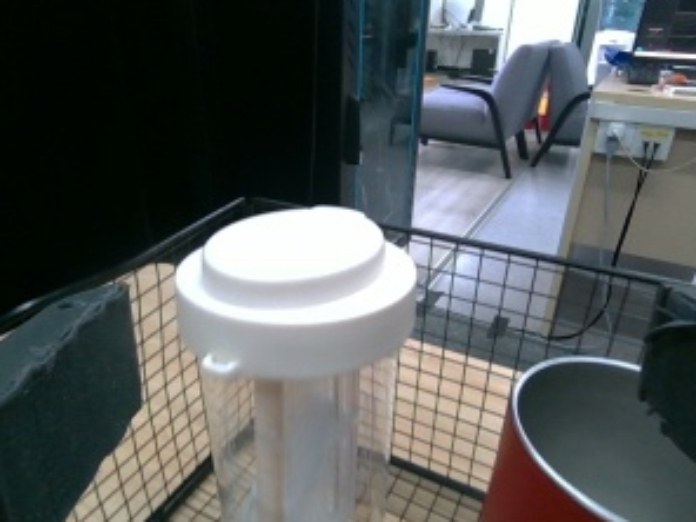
- Pick the farther one: the white lid seen at <297, 295> or the red cup seen at <598, 480>.
- The red cup.
- Guess how far point <567, 19> is from the lens.
- 425.9 centimetres.
- what depth is point <614, 502> at
- 19.9 centimetres.
